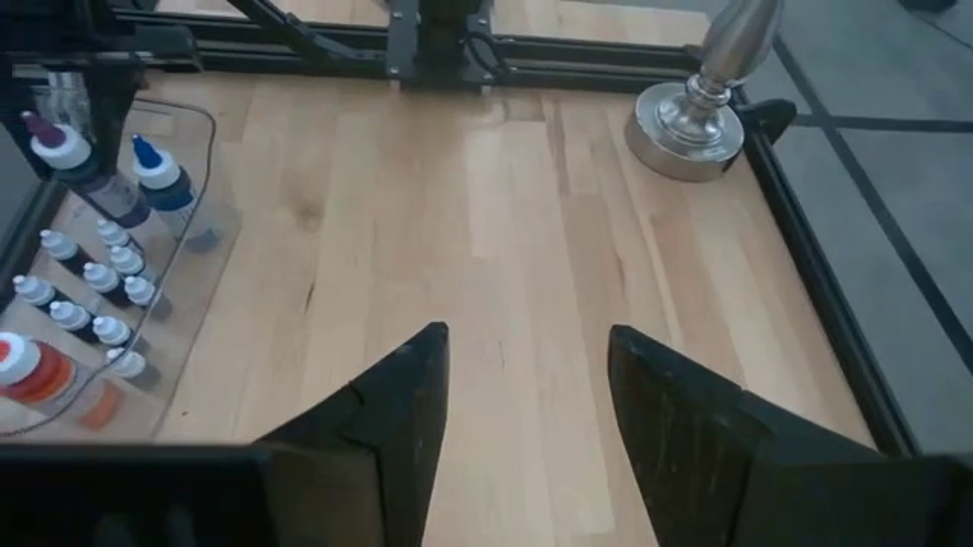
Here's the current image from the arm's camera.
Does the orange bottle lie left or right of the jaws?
That's left.

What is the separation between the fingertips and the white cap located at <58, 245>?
My estimate: 0.445 m.

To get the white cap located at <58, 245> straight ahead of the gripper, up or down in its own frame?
It's down.

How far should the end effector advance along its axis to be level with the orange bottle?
0.159 m.

